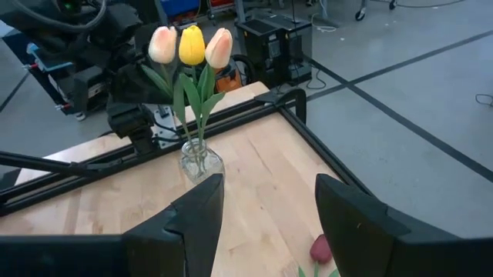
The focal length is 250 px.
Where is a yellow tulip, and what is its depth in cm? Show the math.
Position in the image: (192, 45)
Edges: (191, 26), (191, 65)
Size in the image = 65 - 26 = 39 px
Physical size: about 4.8 cm
Distance from the camera = focal length * physical size / size in the image = 250 * 4.8 / 39 = 30.8 cm
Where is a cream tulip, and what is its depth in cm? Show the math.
Position in the image: (219, 46)
Edges: (214, 68), (222, 28)
Size in the image = sqrt((222 - 214)^2 + (68 - 28)^2) = 41 px
Physical size: about 4.8 cm
Distance from the camera = focal length * physical size / size in the image = 250 * 4.8 / 41 = 29.3 cm
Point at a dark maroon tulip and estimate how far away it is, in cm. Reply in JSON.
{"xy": [320, 253], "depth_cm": 37.6}
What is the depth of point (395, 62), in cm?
244.7
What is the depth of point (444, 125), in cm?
173.8
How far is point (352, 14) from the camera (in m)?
3.626
